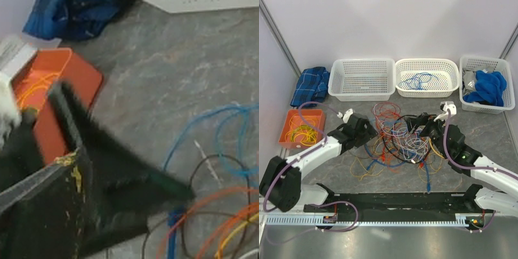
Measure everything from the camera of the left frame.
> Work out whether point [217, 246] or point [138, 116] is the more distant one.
Point [138, 116].
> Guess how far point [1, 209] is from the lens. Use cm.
10.8 centimeters.
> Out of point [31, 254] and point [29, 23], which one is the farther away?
Point [29, 23].
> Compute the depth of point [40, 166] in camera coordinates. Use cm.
33.2 centimeters.
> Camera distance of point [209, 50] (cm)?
56.7 centimeters.
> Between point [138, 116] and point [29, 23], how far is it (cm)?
27.5 centimeters.
